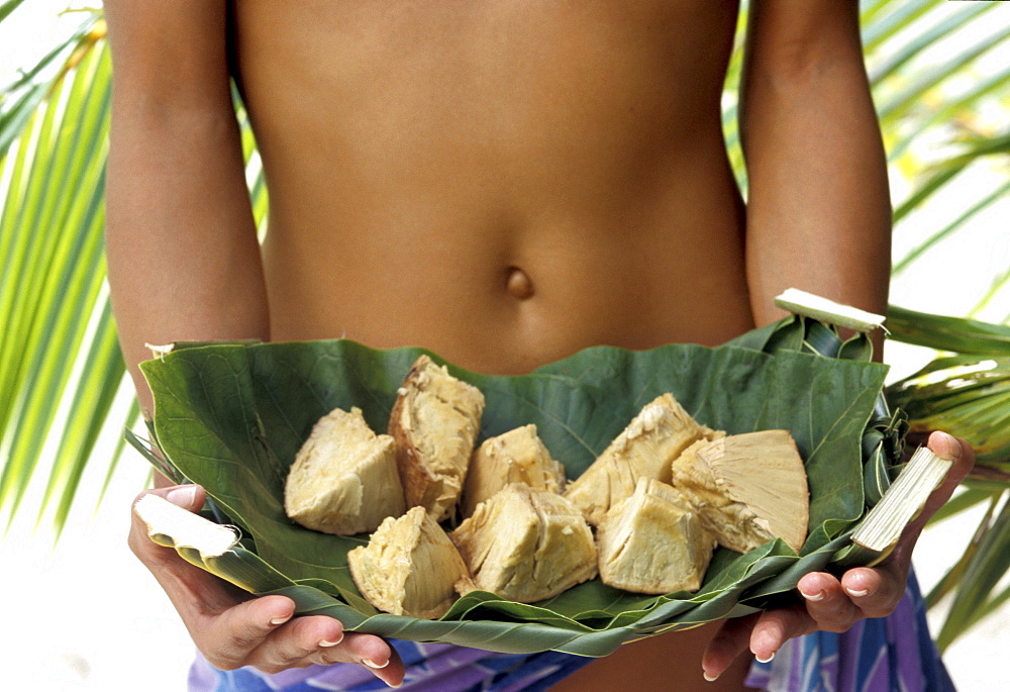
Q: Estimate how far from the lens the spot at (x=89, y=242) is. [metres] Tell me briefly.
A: Estimated at 1.038 metres.
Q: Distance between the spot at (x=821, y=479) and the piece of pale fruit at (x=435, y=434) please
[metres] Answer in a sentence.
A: It comes to 0.204 metres.
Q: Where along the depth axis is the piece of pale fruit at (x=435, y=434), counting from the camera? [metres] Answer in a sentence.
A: The depth is 0.778 metres.
